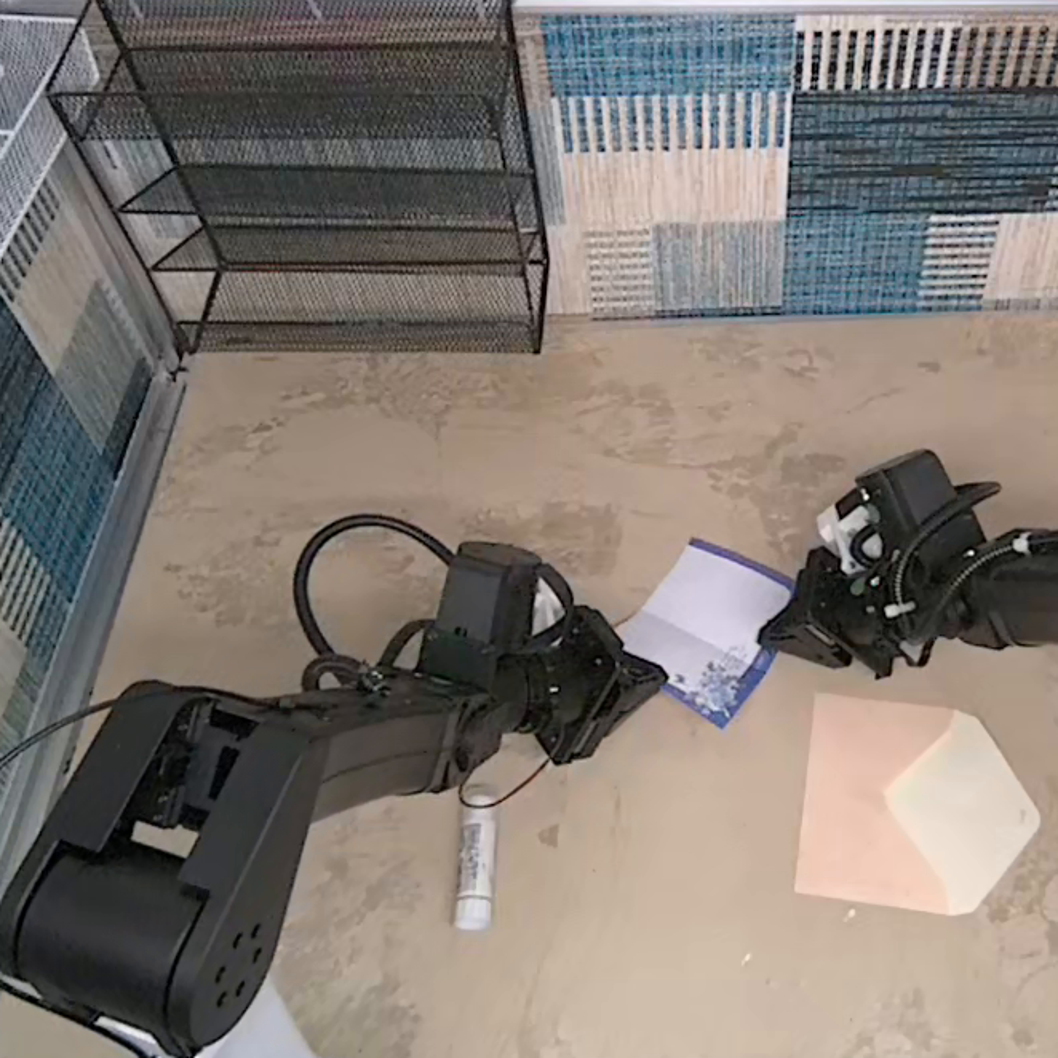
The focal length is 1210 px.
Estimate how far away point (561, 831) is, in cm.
90.5
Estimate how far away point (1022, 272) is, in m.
1.233
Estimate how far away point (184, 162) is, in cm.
109.4
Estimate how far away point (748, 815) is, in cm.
91.2
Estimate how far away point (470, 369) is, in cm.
120.4
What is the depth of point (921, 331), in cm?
123.2
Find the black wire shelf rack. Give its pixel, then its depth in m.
(302, 167), 1.116 m
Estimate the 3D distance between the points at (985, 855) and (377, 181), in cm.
78.6
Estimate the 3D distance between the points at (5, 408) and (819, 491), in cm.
68.7
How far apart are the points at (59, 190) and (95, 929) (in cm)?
80.6
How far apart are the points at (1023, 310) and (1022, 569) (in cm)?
59.8
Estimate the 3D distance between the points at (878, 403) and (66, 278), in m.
0.753
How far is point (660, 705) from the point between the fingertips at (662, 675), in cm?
2.4
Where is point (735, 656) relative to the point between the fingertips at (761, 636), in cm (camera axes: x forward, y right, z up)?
-0.6, -2.1, -1.5
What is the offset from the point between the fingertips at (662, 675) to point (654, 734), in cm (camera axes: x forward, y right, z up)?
0.8, -0.7, -4.8
